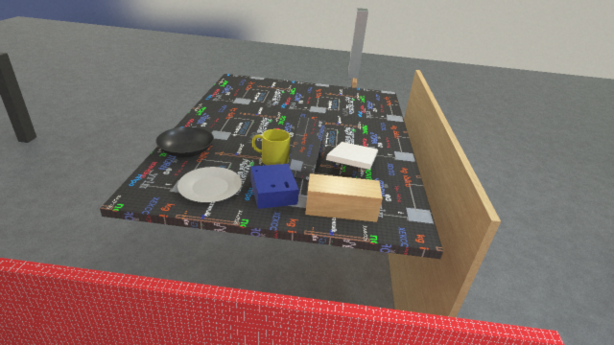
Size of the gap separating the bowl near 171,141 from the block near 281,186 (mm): 182
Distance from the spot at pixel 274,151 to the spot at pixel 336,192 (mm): 278
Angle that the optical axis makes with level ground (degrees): 33
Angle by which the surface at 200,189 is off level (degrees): 1
